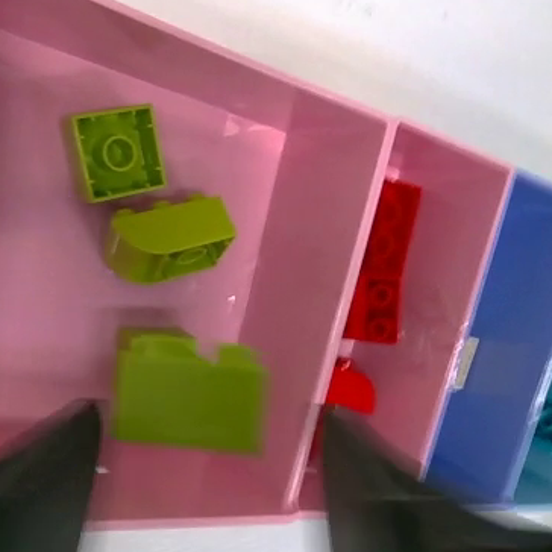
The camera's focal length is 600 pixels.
Suppose the image is mirrored top-to-bottom; is the large lime brick located at column 188, row 388 then positioned higher in it than the curved lime brick located at column 170, row 237? Answer: yes
If a depth map placed the curved lime brick located at column 170, row 237 at the distance where the large lime brick located at column 188, row 388 really is, would the mapped distance for the curved lime brick located at column 170, row 237 be too low or too high? Answer: too low
Suppose the square lime brick located at column 116, row 153 and the large lime brick located at column 188, row 388 were shifted, keeping their distances from the camera, so it looked straight through both. Which would be at the back, the square lime brick located at column 116, row 153 or the large lime brick located at column 188, row 388? Answer: the square lime brick
